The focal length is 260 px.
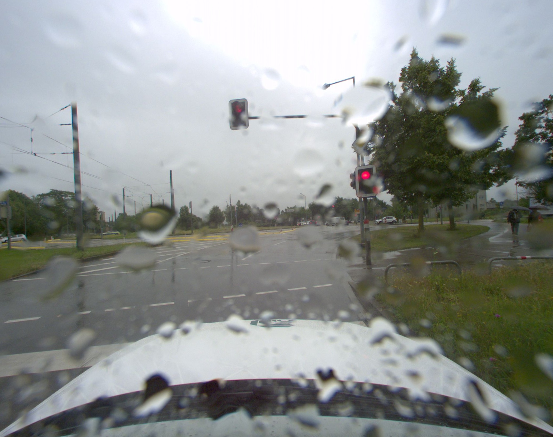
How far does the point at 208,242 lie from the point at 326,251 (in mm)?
9742

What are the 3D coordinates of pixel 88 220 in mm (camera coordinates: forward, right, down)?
(70268, -52231, 699)

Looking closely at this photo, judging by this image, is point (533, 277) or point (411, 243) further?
point (411, 243)

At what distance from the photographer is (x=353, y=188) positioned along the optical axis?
28.5 feet

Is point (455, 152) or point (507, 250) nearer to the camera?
point (507, 250)

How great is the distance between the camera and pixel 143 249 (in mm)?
14979

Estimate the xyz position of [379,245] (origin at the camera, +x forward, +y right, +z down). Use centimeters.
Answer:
(1337, 520, 137)

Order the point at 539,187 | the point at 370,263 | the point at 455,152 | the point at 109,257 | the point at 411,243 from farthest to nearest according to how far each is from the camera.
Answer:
the point at 539,187 → the point at 455,152 → the point at 411,243 → the point at 109,257 → the point at 370,263

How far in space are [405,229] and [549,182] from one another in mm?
24850

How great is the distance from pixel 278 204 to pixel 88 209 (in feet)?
190

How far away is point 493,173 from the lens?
74.6 ft

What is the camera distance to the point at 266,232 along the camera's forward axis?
31.9 m

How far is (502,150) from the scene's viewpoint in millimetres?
20987

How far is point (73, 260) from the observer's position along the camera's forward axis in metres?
9.82

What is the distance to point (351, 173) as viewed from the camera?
8.83 m

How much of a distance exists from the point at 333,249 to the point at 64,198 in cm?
8911

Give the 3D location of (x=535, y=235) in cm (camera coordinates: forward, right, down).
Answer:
(1468, 1412, 94)

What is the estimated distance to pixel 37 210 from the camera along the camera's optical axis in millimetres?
74265

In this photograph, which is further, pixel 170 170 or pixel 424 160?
pixel 170 170

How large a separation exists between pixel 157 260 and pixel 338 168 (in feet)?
26.2

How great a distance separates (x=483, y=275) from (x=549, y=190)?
4562 cm

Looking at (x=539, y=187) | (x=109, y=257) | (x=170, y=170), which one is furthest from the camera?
(x=539, y=187)

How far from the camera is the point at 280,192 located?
45.8 metres
